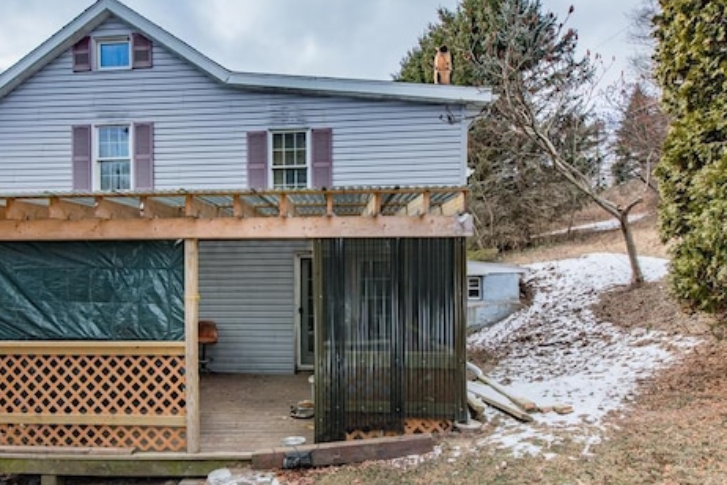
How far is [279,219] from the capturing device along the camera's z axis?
4782mm

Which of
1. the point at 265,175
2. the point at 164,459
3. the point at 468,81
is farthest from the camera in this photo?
the point at 468,81

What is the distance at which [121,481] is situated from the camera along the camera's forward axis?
467cm

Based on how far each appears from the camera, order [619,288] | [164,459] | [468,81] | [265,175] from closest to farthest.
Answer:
[164,459] → [265,175] → [619,288] → [468,81]

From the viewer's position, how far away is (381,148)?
27.4 feet

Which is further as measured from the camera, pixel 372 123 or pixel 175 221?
pixel 372 123

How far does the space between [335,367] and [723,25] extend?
6083 mm

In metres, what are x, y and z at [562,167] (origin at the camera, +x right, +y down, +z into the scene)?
(4.69, -1.76, 11.70)

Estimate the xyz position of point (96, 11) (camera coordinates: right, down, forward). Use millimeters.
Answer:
(-4782, -4111, 7953)

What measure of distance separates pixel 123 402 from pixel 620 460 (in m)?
4.79

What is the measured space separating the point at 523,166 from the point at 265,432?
580 inches

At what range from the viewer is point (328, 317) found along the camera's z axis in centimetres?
504

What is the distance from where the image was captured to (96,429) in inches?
180

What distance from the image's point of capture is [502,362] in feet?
30.2

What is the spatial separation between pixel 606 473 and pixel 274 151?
6.77m

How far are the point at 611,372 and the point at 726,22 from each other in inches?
191

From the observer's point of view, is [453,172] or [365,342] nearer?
[365,342]

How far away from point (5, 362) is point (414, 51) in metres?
19.0

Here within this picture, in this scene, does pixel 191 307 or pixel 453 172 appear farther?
pixel 453 172

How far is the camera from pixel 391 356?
5073mm

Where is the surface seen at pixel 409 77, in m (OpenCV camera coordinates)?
(1.78, -6.69, 19.50)

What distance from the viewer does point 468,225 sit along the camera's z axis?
494 centimetres

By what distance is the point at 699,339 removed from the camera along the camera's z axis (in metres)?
7.75
